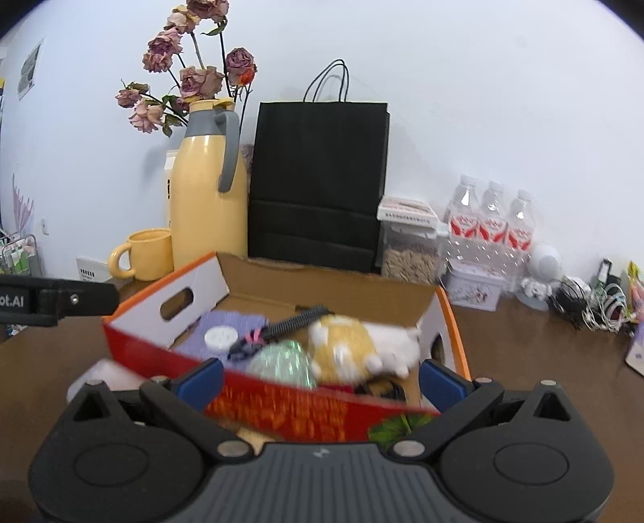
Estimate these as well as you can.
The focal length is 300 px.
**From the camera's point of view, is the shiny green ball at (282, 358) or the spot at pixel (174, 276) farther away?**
spot at pixel (174, 276)

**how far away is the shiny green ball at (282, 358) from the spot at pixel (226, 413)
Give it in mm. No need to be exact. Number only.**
68

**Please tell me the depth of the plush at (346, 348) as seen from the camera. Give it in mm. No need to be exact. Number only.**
235

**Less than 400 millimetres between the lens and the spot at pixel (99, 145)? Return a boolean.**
false

